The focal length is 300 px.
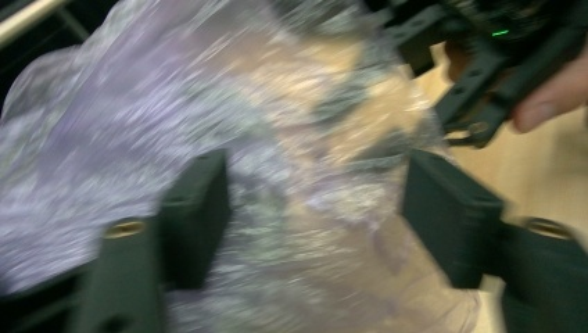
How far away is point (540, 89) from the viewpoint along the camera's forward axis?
0.132 meters

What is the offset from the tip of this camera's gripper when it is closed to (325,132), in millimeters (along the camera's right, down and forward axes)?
(6, -25, 40)

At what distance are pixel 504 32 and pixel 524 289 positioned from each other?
117 mm

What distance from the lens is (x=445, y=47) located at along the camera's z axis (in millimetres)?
174

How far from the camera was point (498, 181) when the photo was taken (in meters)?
0.288

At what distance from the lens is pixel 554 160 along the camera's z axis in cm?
28.3

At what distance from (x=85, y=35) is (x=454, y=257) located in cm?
217.2

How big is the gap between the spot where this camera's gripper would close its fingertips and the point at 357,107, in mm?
61

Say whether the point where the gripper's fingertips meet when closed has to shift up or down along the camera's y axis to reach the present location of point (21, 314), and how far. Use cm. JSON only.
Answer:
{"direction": "down", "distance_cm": 2.4}

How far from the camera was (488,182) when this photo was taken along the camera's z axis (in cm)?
29.1

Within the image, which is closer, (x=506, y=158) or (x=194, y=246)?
(x=194, y=246)

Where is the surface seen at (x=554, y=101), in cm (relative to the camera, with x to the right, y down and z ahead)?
(11.6, -2.9, 13.3)

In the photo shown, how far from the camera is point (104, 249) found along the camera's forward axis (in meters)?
0.060

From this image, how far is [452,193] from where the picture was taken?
74mm

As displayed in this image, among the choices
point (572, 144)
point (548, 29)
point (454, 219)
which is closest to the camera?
point (454, 219)

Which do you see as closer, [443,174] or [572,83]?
[443,174]

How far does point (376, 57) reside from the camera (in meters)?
0.160

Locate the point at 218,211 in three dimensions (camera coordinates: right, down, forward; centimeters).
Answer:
(-2.1, 1.3, 8.5)

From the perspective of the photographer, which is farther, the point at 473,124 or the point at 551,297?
the point at 473,124

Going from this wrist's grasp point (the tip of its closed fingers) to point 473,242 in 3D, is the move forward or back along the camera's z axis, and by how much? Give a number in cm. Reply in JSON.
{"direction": "back", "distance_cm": 4.3}

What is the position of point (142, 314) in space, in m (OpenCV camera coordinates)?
(-0.023, 0.022, 0.045)

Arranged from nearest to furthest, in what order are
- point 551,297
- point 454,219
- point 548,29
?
point 551,297, point 454,219, point 548,29

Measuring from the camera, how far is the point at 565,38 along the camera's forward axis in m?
0.118

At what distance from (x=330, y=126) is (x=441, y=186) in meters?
0.083

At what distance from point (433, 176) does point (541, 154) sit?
290mm

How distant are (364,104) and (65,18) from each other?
205.2 centimetres

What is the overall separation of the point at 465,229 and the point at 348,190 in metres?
0.078
